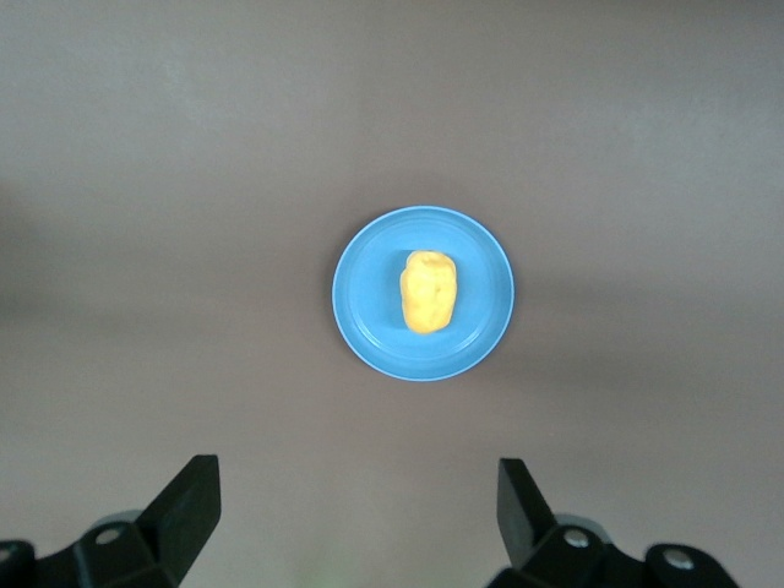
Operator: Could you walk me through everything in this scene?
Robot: A round blue plate sits on a plain greyish surface with a lumpy yellow object, a bit like a peeled potato, resting on it. Two black gripper fingers reach in from the bottom left and bottom right corners. The rest of the surface is empty apart from some soft shadows.
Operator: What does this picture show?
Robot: It shows a lumpy yellow object on a blue plate on a plain grey surface, with the two dark fingers of an open gripper at the bottom.
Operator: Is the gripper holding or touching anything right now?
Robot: No, its fingers are open and not touching anything.
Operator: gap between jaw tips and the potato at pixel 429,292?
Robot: 32.7 cm
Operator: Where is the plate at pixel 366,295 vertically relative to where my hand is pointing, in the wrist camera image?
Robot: 1.7 cm up
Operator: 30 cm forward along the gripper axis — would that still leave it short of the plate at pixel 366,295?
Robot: yes
